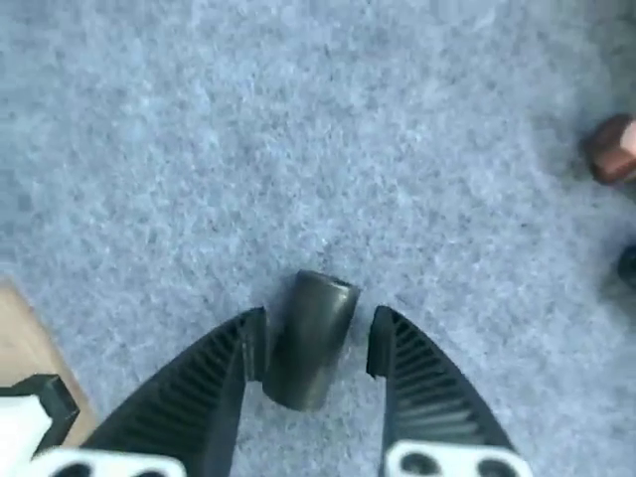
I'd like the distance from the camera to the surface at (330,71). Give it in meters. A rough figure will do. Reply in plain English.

The range from the camera to the surface at (330,71) is 0.13 m.

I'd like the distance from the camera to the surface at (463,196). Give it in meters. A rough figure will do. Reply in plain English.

The range from the camera to the surface at (463,196) is 0.13 m.

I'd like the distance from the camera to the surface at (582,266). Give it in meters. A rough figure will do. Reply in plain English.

The range from the camera to the surface at (582,266) is 0.13 m.

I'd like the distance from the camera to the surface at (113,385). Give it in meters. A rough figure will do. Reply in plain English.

The range from the camera to the surface at (113,385) is 0.13 m.

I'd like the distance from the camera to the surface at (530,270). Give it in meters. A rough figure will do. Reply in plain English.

The range from the camera to the surface at (530,270) is 0.13 m.

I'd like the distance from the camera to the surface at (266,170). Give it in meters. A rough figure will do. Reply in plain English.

The range from the camera to the surface at (266,170) is 0.13 m.

